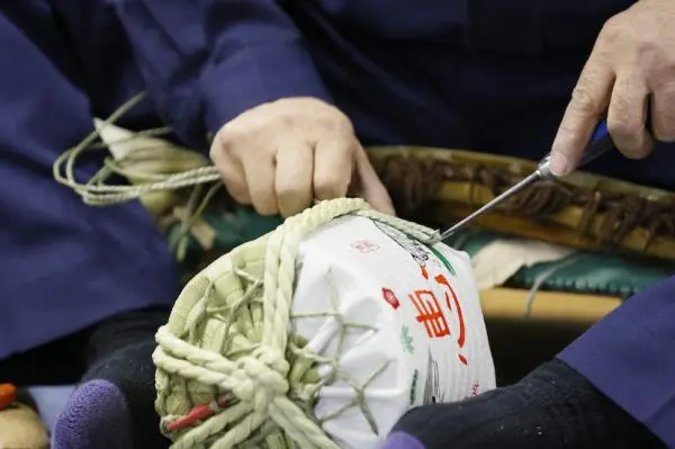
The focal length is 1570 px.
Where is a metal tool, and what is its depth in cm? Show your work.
Location: (537, 176)
Endpoints: (429, 241), (609, 135)
Size in pixels = √((609 - 429)² + (241 - 135)²) = 209 px
Actual size ≈ 12.5 cm
Distance from the camera = focal length × actual size / size in pixels = 1570 × 12.5 / 209 = 93.9 cm
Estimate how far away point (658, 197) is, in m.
1.053
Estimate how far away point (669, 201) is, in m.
1.049
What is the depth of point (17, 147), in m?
1.099
